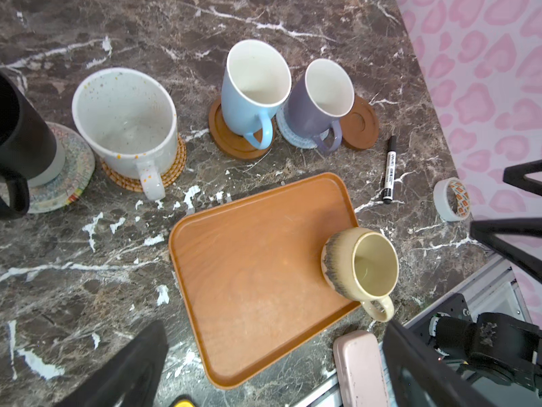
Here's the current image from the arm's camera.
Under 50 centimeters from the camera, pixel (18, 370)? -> yes
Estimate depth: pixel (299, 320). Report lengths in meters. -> Looks like 0.353 meters.
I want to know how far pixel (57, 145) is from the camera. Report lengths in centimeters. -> Its depth is about 26.1 centimeters.
